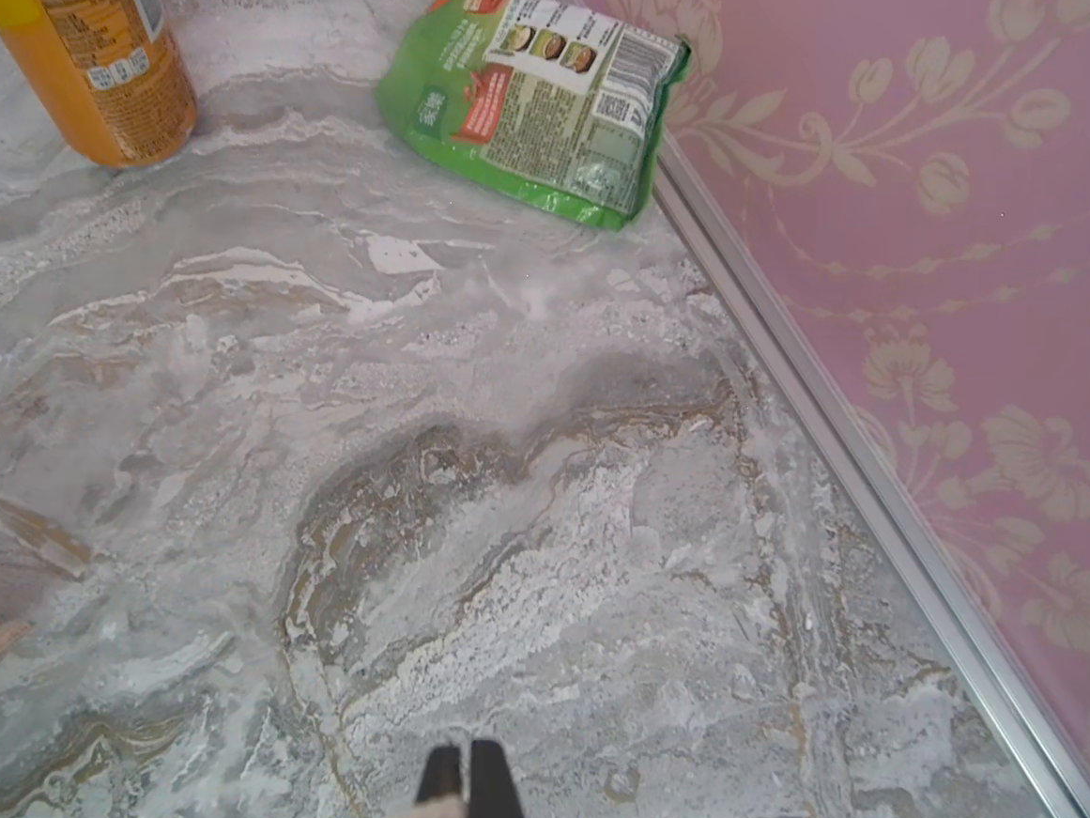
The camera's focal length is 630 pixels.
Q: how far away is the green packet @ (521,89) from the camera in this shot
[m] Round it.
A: 0.32
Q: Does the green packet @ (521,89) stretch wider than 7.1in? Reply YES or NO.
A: NO
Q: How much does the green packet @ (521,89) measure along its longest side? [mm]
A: 143
